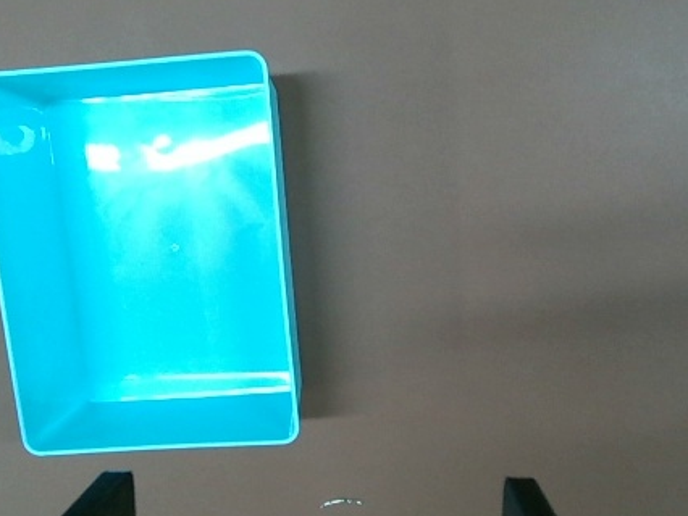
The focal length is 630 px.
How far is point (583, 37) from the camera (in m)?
0.559
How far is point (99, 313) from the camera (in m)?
0.619
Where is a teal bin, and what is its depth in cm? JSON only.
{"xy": [133, 189], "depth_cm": 59.5}
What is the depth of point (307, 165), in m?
0.586
